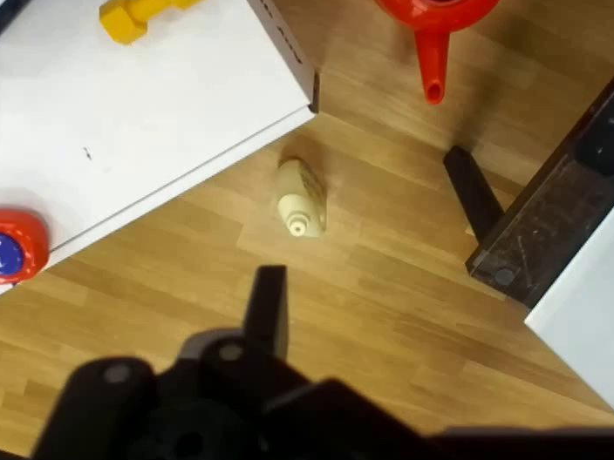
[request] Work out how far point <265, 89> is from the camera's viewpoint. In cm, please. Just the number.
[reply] 44.7
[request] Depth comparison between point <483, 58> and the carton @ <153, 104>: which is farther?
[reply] point <483, 58>
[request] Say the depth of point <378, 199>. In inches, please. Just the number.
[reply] 23.7
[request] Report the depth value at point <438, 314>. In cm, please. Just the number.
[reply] 66.0
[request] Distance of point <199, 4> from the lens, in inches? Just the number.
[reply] 16.6
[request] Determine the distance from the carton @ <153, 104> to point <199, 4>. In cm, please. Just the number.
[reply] 7.9
